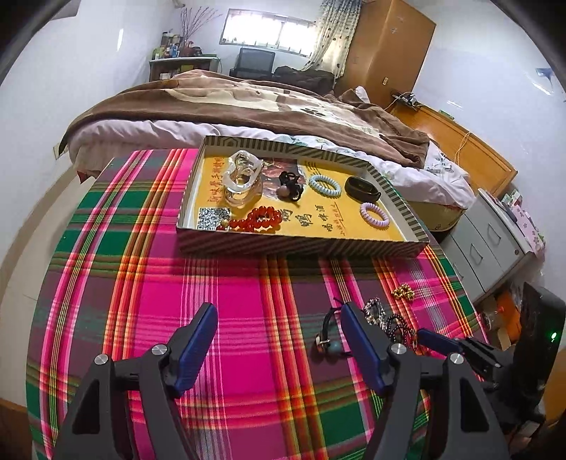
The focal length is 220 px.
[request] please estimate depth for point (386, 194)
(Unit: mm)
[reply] Maybe 358 millimetres.
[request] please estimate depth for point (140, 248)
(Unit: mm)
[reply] Maybe 191 millimetres.
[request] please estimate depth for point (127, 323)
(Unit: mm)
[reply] Maybe 140 millimetres.
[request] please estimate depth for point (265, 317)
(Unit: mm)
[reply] Maybe 180 millimetres.
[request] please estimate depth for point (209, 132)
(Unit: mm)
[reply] Maybe 548 millimetres.
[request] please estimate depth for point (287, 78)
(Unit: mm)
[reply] Maybe 1838 millimetres.
